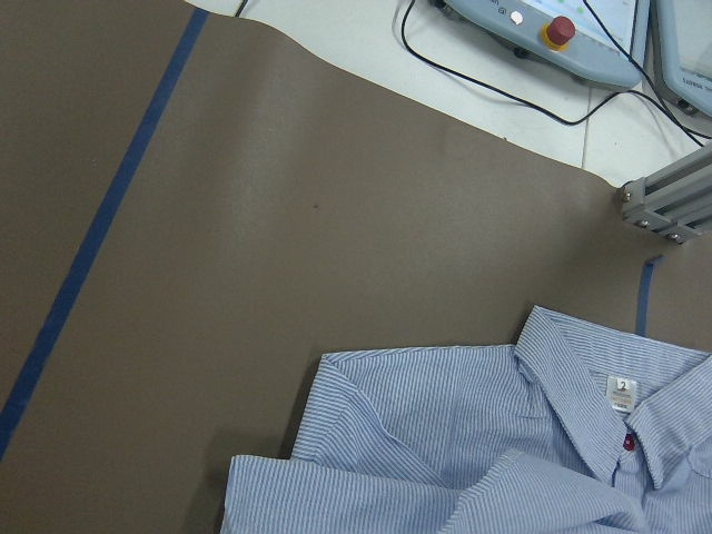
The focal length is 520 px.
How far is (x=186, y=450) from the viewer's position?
0.947 ft

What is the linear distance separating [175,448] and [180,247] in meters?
0.118

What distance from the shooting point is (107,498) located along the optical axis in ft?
0.888

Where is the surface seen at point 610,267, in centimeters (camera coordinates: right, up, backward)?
(20.6, 0.2, -42.0)

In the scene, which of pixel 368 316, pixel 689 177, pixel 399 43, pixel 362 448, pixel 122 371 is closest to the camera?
pixel 122 371

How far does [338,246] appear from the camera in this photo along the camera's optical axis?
352mm

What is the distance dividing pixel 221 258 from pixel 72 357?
0.326ft

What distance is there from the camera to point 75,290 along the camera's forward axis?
0.294 meters

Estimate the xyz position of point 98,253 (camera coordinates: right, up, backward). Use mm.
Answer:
(-151, 10, -304)

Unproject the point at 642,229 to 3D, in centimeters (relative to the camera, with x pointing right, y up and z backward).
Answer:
(24.4, 3.4, -44.1)

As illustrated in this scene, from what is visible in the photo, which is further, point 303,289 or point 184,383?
point 303,289

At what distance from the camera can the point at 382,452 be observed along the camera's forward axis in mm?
319

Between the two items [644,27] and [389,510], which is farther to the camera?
[644,27]

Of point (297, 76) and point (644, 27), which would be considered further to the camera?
point (644, 27)

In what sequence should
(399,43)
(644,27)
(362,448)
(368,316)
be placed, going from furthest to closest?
(644,27) → (399,43) → (368,316) → (362,448)

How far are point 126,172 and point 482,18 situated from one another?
0.425m

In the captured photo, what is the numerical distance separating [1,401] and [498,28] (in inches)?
22.11

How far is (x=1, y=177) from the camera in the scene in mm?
298

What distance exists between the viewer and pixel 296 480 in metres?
0.290

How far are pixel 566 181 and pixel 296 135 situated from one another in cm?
22.7

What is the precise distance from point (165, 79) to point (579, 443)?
1.225 feet

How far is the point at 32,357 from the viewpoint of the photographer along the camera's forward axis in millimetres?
278

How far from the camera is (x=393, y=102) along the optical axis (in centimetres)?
40.0
